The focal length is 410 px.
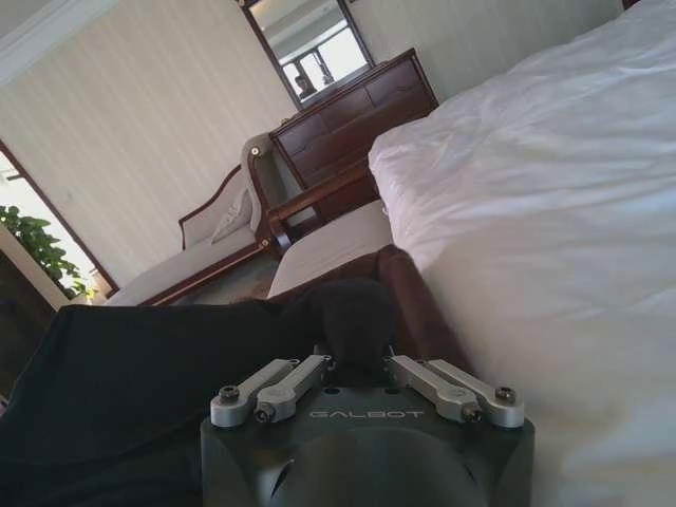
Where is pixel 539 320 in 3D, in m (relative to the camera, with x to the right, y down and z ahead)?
(0.130, 0.040, 0.262)

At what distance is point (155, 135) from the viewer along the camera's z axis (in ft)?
11.160

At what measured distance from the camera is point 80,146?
342.7cm

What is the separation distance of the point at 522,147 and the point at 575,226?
326mm

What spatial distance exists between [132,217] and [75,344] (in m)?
3.732

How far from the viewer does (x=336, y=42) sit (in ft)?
10.296

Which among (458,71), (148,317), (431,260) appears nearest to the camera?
(148,317)

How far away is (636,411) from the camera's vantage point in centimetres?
18.3

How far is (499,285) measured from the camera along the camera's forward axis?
1.043ft

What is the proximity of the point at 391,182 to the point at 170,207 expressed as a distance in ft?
10.224

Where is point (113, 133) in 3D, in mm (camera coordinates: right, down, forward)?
(-1819, -1023, 3395)

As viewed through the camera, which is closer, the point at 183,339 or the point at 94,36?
the point at 183,339

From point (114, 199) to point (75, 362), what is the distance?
3.770 meters

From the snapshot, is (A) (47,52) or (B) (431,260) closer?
(B) (431,260)

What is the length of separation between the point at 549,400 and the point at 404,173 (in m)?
0.711

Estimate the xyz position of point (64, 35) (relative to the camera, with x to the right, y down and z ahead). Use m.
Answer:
(-2.043, -1.689, 3.119)

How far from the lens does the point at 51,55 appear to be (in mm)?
3197

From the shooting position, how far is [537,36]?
310.5cm

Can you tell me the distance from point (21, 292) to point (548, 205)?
15.112 ft

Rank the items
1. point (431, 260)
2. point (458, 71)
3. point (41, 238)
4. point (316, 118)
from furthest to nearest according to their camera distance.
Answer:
point (41, 238) > point (458, 71) > point (316, 118) > point (431, 260)

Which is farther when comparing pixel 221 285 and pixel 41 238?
pixel 41 238

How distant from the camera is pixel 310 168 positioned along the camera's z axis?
3.018 m

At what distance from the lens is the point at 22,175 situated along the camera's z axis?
3.475 m
